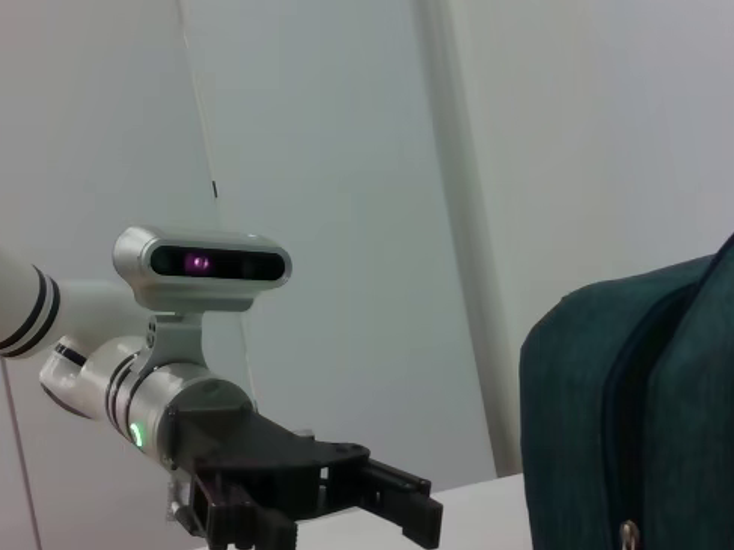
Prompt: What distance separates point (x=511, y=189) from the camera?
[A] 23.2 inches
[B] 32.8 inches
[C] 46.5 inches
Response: [C]

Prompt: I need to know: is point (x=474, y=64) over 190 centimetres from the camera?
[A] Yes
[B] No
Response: [B]

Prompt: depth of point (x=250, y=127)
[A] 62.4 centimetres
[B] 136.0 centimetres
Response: [B]

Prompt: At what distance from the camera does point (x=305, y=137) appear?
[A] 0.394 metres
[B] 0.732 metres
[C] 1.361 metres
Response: [C]

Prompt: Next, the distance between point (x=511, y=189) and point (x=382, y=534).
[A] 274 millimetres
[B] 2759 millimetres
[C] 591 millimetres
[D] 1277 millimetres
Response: [C]

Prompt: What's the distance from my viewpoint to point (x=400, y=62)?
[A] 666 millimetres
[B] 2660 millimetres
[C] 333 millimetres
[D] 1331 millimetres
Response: [D]

